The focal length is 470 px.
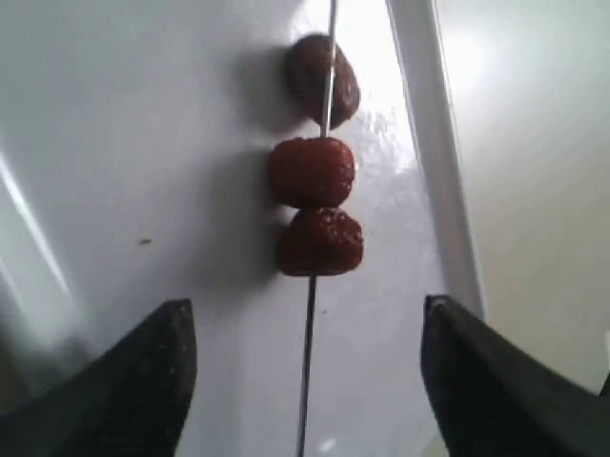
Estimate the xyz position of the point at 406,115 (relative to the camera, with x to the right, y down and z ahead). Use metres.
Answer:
(0.047, -0.042, 0.214)

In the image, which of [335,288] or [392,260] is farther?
[392,260]

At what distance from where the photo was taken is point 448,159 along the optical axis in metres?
0.228

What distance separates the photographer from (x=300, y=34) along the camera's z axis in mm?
169

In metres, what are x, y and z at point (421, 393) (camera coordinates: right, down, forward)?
(0.059, 0.092, 0.234)

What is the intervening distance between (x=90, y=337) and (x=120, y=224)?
3.0cm

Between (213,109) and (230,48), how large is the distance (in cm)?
2.1

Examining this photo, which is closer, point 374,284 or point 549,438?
point 549,438

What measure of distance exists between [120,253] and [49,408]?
0.061 meters

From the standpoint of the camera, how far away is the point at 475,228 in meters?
0.264

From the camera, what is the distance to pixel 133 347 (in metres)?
0.090

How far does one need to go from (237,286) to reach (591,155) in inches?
14.77

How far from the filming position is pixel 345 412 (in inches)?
7.70

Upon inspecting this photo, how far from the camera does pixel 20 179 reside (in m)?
0.109

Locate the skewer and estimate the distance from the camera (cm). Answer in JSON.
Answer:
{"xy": [307, 381], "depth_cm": 17.8}

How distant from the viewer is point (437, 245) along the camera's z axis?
237mm

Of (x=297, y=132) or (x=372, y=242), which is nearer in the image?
(x=297, y=132)

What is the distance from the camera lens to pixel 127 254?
0.424ft

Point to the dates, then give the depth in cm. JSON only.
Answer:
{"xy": [313, 170], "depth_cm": 14.7}
